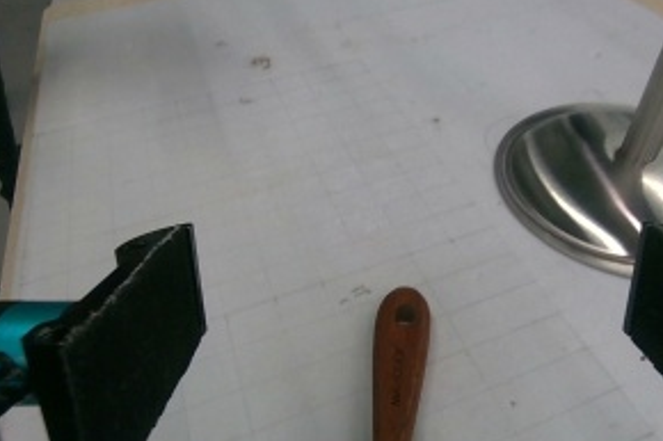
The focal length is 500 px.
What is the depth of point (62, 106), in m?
0.366
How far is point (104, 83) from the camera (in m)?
0.386
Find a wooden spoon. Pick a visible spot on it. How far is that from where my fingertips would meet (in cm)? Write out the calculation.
Where the fingertips would meet: pixel (400, 256), depth ≈ 11.2 cm
Wooden spoon: pixel (403, 323), depth ≈ 20.8 cm
Forward = object depth - fingertip depth = 20.8 - 11.2 = 9.6 cm
Right of the fingertips ≈ 0.9 cm
Down from the fingertips ≈ 3.3 cm
Straight-line distance = √(forward² + right² + down²) = √(9.6² + 0.9² + 3.3²) = 10.2 cm
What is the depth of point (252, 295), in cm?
23.7
